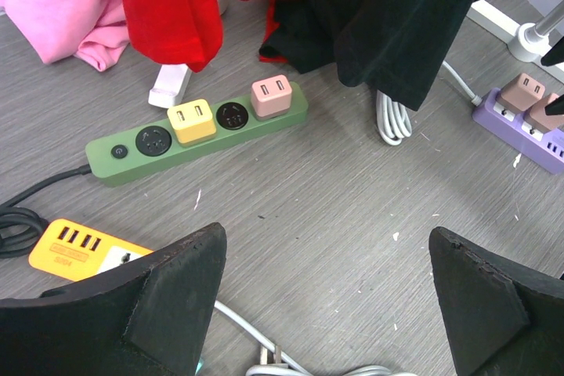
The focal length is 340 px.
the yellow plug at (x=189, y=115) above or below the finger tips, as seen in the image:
above
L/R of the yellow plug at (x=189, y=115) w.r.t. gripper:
left
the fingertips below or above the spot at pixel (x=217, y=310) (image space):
above
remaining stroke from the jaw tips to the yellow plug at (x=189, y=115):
7 in
